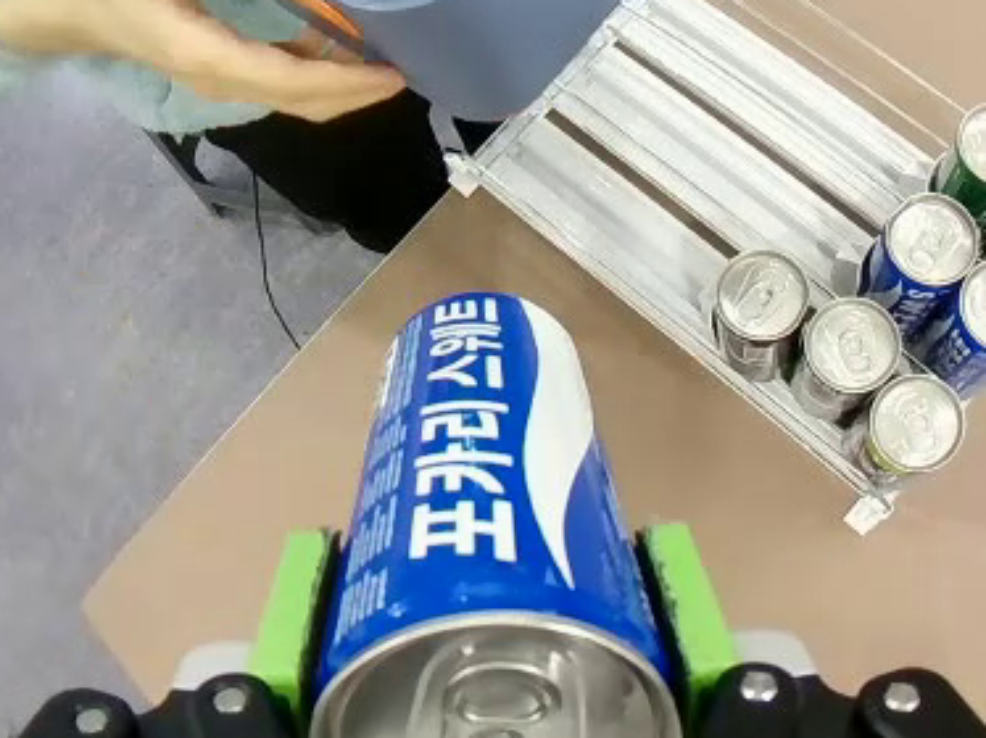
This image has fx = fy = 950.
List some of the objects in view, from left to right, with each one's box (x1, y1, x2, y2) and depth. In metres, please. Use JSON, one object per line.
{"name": "silver can", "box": [712, 250, 809, 382], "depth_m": 0.496}
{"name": "silver can", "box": [791, 298, 902, 422], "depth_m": 0.476}
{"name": "silver can", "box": [844, 374, 965, 488], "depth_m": 0.457}

